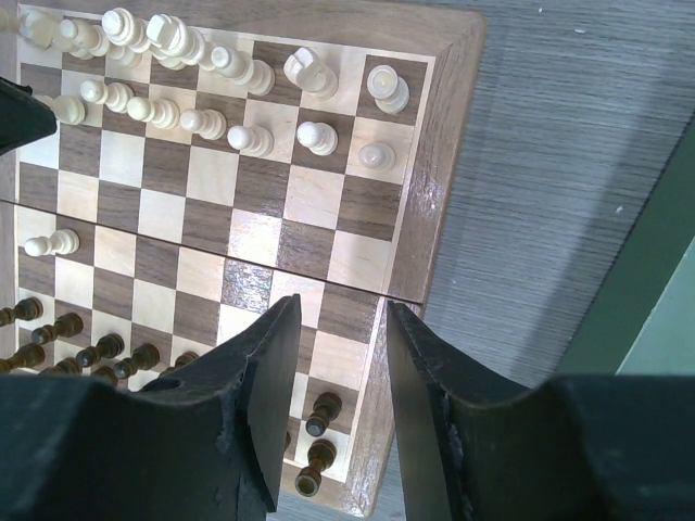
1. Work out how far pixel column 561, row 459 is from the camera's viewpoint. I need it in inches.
~1.4 in
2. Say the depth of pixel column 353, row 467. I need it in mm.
~252 mm
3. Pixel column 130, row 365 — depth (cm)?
~25.1 cm
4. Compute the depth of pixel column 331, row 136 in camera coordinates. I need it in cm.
~21.2 cm
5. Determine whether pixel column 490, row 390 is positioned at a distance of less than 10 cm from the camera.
Yes
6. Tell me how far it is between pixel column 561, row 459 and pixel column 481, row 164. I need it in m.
~0.211 m
